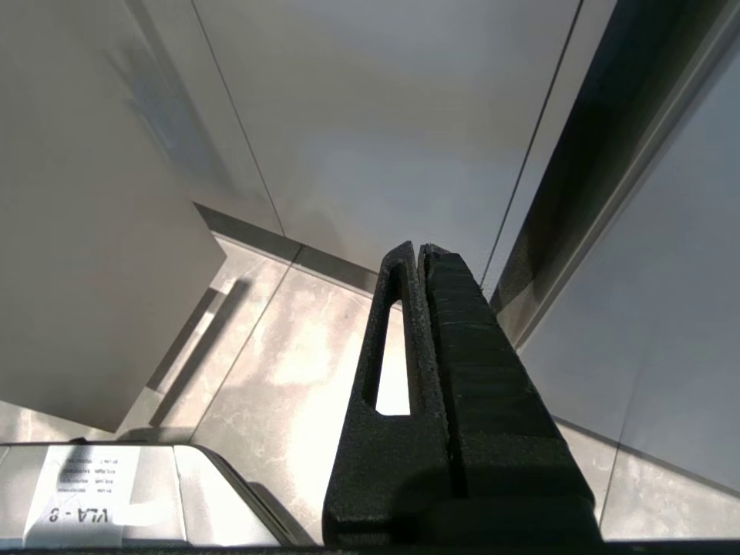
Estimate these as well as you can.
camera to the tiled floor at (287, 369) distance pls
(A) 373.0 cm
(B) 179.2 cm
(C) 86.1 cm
(C) 86.1 cm
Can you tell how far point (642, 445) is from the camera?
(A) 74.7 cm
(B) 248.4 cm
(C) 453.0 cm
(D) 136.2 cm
(A) 74.7 cm
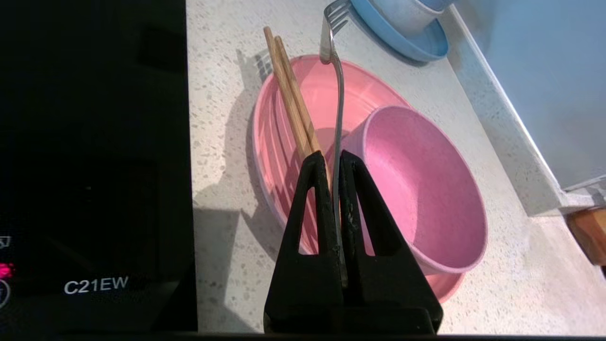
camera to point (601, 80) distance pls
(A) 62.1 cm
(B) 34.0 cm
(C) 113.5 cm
(B) 34.0 cm
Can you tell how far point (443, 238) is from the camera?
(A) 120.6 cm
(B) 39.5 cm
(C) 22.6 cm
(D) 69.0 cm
(C) 22.6 cm
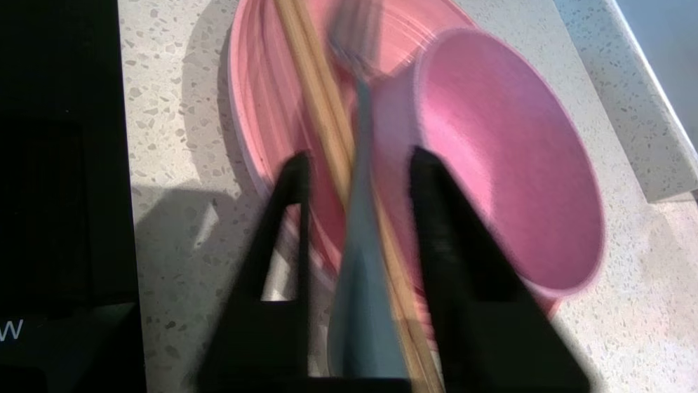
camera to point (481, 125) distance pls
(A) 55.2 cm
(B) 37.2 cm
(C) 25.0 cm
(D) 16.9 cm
(C) 25.0 cm
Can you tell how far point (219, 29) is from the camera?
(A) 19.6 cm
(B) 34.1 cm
(A) 19.6 cm
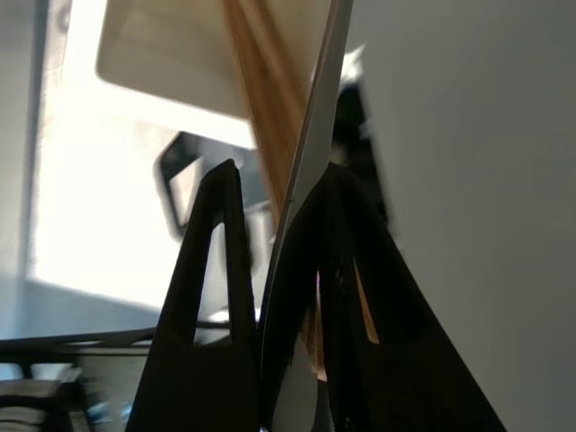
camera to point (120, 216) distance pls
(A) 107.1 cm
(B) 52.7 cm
(A) 107.1 cm
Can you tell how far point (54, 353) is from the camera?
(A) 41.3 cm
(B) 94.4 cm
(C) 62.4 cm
(A) 41.3 cm
